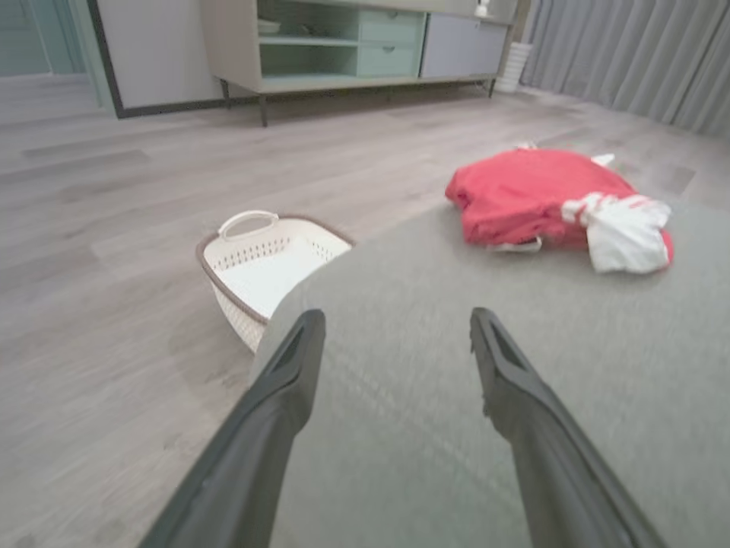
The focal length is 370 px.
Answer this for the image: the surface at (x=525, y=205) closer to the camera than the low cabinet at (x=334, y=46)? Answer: Yes
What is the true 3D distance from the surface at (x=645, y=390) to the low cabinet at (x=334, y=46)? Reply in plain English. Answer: ~203.5 centimetres
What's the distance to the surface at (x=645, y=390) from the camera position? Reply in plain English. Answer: It's 18.0 centimetres away.
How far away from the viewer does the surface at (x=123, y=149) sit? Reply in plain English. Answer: It's roughly 140.0 centimetres from the lens.
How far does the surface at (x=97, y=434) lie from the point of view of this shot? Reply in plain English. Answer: Close to 53.6 centimetres.
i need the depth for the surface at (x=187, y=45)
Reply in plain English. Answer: About 165.9 centimetres from the camera.
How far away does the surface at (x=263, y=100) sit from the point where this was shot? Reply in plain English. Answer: Roughly 163.6 centimetres from the viewpoint.
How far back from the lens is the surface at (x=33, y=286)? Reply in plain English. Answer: Roughly 78.1 centimetres.
